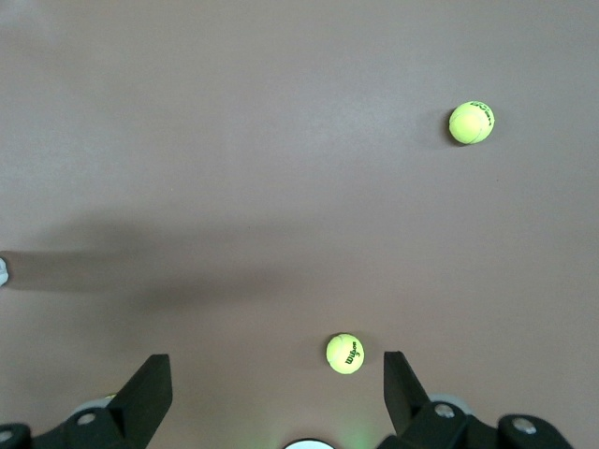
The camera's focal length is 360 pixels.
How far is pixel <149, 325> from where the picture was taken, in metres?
Roughly 0.699 metres.
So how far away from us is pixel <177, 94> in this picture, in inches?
It's roughly 24.6 inches from the lens.
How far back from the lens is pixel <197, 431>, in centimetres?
Pixel <197, 431> sits about 73.6 centimetres away.
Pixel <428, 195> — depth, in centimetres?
That's 64.7 centimetres.
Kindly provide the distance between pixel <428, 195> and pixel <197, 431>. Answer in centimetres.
Somewhere around 65.4 centimetres.
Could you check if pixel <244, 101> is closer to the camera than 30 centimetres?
no
